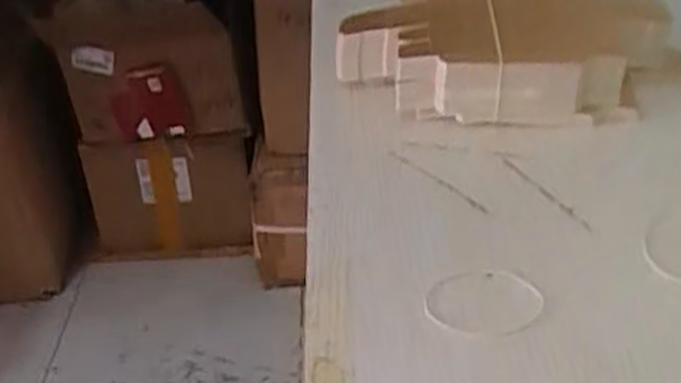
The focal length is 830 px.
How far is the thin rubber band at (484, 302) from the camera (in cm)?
43.6
